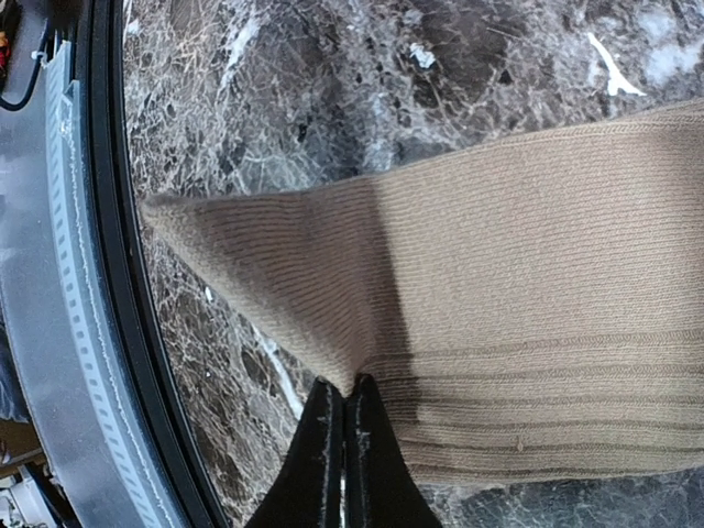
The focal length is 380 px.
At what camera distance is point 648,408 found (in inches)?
2.37

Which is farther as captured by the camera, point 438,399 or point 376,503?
point 438,399

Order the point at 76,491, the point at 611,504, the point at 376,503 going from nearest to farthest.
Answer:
the point at 376,503
the point at 611,504
the point at 76,491

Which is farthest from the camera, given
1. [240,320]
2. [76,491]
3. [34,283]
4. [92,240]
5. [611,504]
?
[76,491]

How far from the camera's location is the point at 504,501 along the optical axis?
0.08 metres

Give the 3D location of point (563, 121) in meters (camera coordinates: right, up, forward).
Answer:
(0.048, 0.031, 0.068)

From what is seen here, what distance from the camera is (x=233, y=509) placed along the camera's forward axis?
5.89 inches

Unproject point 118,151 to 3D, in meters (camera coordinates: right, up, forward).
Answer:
(-0.111, 0.056, 0.159)

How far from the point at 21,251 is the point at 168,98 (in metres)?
0.30

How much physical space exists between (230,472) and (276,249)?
12.3cm

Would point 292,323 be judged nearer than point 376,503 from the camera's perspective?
No

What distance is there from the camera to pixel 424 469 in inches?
3.61

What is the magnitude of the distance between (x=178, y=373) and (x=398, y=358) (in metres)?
0.11

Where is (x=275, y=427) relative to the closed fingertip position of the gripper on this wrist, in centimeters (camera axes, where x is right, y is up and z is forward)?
(-2.4, -2.8, 4.4)

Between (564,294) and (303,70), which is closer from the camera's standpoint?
(564,294)

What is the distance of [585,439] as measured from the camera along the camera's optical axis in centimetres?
6.9

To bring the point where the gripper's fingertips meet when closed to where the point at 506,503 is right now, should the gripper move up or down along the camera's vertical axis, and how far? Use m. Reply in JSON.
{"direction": "down", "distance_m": 0.036}

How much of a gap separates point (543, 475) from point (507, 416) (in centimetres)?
2.1

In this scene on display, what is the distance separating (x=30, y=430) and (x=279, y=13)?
2.26 m

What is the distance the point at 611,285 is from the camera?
0.06 metres

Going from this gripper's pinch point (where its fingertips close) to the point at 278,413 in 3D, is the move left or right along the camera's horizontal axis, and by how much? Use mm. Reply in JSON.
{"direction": "left", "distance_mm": 23}

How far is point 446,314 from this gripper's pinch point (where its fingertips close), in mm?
29

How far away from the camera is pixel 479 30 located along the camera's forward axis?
73mm

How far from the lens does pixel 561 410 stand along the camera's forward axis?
72mm

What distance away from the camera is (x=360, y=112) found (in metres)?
0.09

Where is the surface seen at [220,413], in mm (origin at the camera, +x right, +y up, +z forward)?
(-49, -60, 140)

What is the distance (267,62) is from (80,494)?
20.34 inches
